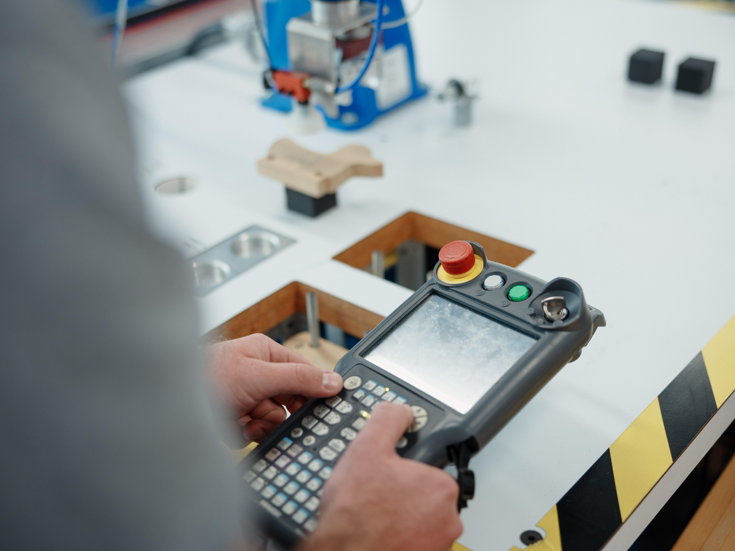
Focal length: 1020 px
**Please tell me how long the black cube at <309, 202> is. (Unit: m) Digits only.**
0.056

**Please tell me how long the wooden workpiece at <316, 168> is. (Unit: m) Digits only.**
0.138

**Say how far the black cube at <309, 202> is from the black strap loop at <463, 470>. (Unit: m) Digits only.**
0.474

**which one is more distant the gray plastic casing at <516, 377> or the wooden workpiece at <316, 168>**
wooden workpiece

